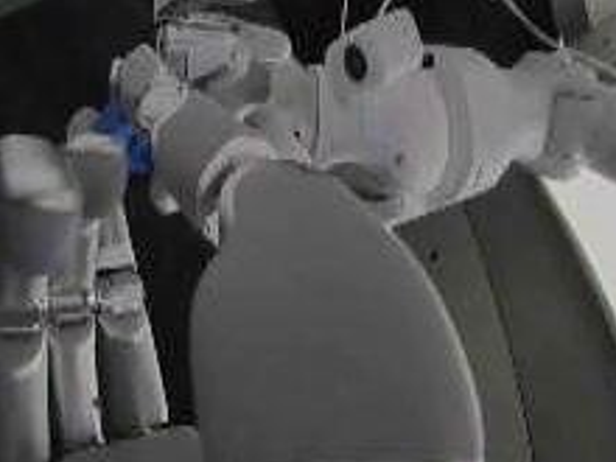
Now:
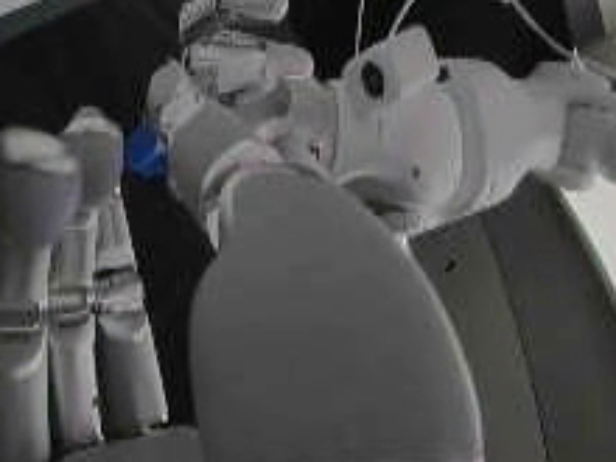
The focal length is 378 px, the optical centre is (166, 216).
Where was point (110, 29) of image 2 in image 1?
[93, 16]
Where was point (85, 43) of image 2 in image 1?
[67, 30]
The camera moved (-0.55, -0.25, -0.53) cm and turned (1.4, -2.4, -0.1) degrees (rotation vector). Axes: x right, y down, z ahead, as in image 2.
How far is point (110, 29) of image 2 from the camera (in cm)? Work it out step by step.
In image 1: (93, 16)
Lens distortion: too large to triangulate
Depth: about 115.6 cm
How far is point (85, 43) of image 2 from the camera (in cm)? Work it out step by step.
In image 1: (67, 30)
Lens distortion: too large to triangulate
Depth: about 105.2 cm
